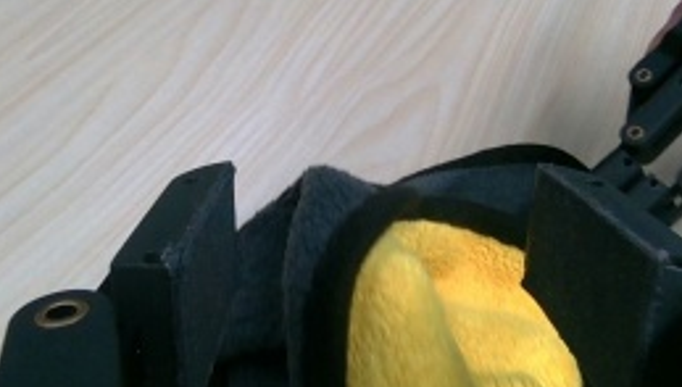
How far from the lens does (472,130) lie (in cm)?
28.0

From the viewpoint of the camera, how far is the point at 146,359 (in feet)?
0.235

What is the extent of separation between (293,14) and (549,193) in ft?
0.831

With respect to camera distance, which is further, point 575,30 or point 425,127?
point 575,30

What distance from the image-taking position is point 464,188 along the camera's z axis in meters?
0.240

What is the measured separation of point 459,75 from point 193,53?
0.141m

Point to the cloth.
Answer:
(448, 351)

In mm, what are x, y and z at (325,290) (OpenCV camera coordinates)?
(-4, 22, 132)

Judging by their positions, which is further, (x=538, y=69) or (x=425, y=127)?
(x=538, y=69)

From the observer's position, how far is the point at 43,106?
26.7 centimetres

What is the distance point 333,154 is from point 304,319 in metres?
0.141

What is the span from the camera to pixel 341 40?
1.019 feet

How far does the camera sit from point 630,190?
0.637 feet

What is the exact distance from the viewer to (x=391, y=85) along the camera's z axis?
11.55 inches

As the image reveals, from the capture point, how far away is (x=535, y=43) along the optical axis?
32.2cm

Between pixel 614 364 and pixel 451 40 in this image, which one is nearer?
pixel 614 364

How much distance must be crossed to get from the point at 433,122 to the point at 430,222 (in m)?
0.106

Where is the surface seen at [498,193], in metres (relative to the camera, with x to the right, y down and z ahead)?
(0.066, 0.000, 0.239)
